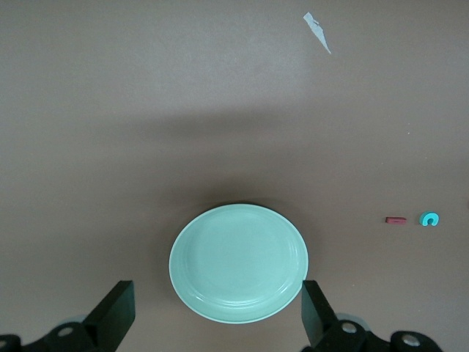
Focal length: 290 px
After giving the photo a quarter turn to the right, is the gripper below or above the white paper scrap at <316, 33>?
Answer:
above
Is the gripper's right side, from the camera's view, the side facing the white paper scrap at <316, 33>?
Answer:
yes
